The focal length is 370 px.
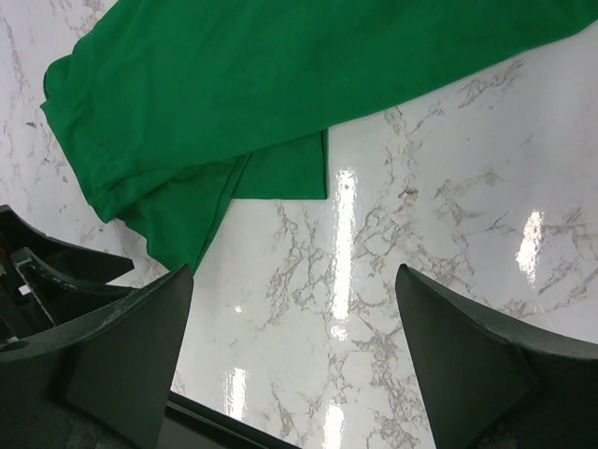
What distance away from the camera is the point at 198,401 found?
372mm

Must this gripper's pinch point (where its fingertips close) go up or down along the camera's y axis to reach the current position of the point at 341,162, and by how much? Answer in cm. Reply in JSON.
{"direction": "up", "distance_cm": 6.6}

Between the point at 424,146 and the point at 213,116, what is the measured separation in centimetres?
17.6

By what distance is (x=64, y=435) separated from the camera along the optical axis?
0.070 metres

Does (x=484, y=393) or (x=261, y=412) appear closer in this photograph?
(x=484, y=393)

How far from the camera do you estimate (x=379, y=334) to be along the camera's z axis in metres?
0.268

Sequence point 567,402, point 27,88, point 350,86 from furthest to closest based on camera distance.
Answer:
point 27,88 → point 350,86 → point 567,402

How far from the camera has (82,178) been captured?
0.396 meters

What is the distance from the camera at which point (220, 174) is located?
1.031 feet

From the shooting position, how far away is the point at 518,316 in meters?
0.223

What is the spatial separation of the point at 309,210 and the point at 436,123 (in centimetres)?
10.8

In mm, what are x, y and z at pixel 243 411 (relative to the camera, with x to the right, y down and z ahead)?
(-51, 176, 344)

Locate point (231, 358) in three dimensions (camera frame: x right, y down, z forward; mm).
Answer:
(-62, 125, 342)

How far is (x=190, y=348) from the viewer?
0.367 meters

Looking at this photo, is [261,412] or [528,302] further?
[261,412]

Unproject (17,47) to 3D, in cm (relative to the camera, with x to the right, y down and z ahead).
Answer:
(-34.1, -21.7, 44.0)

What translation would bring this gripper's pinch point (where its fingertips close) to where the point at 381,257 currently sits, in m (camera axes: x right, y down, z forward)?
(0.062, 0.002, 0.111)

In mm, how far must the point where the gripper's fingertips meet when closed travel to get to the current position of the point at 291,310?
161

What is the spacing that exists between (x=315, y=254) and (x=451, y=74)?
0.154 metres

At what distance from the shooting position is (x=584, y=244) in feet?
0.666

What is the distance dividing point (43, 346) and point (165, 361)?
5.1 cm

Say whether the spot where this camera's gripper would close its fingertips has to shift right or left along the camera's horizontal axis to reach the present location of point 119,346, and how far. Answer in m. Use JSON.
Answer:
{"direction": "left", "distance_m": 0.042}

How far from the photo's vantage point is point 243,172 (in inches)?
12.00

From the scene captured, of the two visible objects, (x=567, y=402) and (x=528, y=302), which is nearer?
(x=567, y=402)

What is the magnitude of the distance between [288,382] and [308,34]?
0.912 feet

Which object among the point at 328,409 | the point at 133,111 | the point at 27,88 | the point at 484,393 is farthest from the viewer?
the point at 27,88

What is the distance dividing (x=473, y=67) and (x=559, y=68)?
4.3 cm
